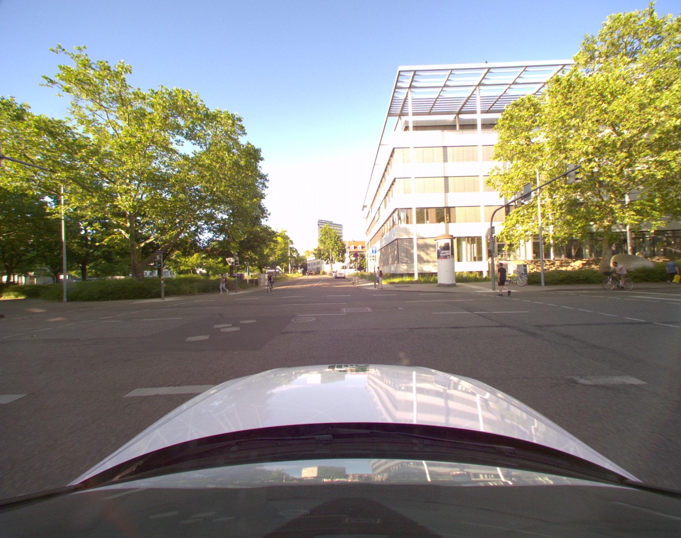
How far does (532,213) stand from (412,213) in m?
12.4

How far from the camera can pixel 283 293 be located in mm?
18962

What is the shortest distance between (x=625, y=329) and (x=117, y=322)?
1468 centimetres

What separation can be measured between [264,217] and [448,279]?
69.4ft

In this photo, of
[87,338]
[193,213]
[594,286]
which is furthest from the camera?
[193,213]

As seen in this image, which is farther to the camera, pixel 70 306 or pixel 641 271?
pixel 641 271

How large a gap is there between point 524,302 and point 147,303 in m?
21.2

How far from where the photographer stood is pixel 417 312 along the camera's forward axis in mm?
8820

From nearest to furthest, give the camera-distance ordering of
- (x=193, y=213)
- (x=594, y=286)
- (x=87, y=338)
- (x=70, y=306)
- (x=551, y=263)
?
(x=87, y=338)
(x=70, y=306)
(x=594, y=286)
(x=193, y=213)
(x=551, y=263)

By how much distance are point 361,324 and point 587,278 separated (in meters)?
20.7

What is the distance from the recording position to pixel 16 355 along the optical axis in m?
5.41

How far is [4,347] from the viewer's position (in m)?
6.08

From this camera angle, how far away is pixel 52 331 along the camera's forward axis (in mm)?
7785

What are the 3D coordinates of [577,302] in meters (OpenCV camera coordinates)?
(9.31, 1.40, 10.23)

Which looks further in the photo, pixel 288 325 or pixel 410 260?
pixel 410 260

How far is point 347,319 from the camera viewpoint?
781 centimetres

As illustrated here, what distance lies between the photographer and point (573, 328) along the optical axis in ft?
20.2

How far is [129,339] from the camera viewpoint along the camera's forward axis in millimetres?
6455

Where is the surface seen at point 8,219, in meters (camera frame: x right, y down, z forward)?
(-29.62, -4.14, 22.37)

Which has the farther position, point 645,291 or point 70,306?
point 70,306

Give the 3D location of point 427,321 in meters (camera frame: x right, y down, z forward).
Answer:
(2.37, 1.53, 7.33)

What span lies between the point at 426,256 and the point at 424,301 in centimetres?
2054

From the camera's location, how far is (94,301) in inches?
721
